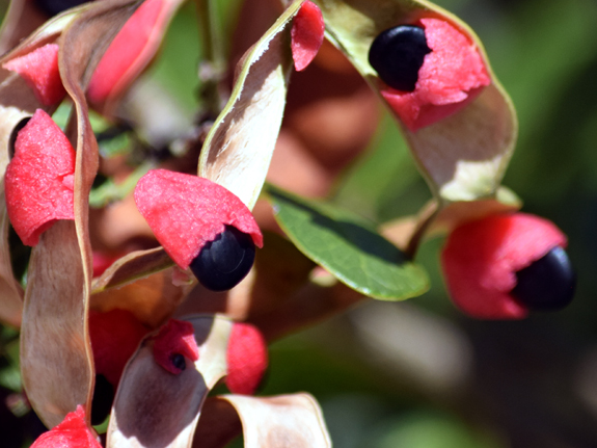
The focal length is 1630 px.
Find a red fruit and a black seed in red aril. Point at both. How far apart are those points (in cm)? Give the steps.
Red fruit: at (39, 178), depth: about 12.2 cm
Black seed in red aril: at (545, 283), depth: about 14.0 cm
Gap in the image plane: about 4.3 cm
Depth gap = 14.0 - 12.2 = 1.8 cm
Distance = sqrt(gap in the image plane^2 + depth gap^2) = sqrt(4.3^2 + 1.8^2) = 4.7 cm
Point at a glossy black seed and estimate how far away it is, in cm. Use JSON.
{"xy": [223, 260], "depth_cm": 11.7}
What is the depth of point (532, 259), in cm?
14.0
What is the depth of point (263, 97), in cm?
12.3
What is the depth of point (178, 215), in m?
0.118
